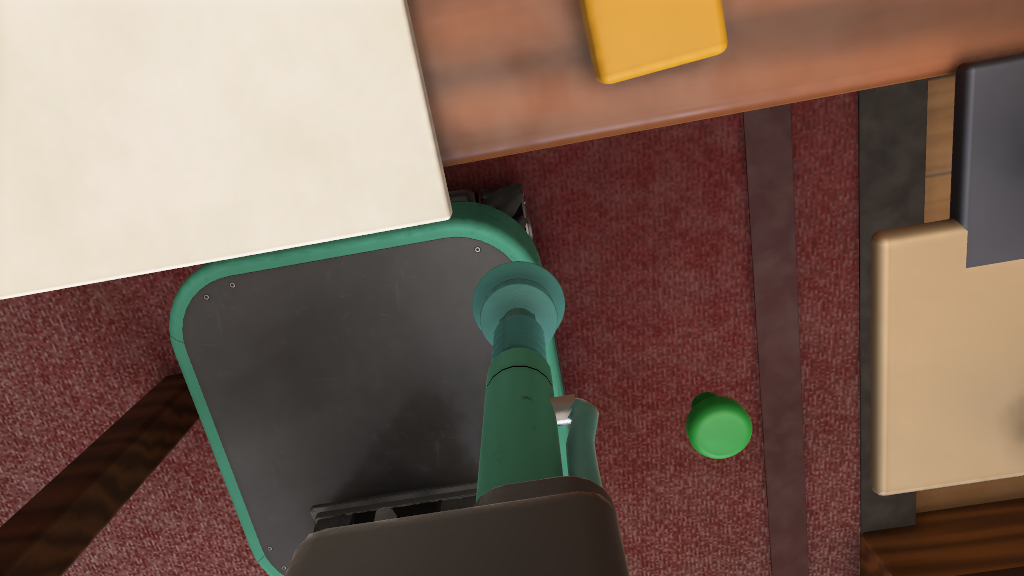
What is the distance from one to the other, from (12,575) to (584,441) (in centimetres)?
82.5

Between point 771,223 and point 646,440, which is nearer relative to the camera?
point 771,223

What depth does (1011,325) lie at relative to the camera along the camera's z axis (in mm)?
295

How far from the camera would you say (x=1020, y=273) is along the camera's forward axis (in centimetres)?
28.7

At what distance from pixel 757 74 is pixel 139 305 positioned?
3.567ft

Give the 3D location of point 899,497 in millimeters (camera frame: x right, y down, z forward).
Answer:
(710, 384, 1193)

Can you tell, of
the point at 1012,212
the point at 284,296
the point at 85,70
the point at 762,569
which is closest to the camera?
the point at 85,70

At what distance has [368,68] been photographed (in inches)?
10.13

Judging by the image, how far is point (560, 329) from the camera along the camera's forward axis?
1.090m

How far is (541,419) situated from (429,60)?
0.586ft

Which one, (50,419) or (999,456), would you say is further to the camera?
(50,419)

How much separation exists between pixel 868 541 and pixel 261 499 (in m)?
1.063

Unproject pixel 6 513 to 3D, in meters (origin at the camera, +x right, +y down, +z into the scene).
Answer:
(-0.944, 0.421, 1.215)

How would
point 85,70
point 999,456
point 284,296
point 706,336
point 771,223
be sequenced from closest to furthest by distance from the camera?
point 85,70
point 999,456
point 284,296
point 771,223
point 706,336

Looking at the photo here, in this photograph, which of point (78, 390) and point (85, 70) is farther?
point (78, 390)

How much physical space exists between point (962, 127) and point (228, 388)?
84.5 centimetres

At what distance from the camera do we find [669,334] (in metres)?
1.093

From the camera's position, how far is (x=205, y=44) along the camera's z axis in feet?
0.835

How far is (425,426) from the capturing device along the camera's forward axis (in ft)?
2.903

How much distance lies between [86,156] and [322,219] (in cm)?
9.9

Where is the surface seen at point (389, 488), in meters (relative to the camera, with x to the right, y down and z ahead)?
(-0.173, 0.283, 0.918)

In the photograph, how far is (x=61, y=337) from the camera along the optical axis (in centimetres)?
109.6

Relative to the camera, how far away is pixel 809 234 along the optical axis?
3.395 ft
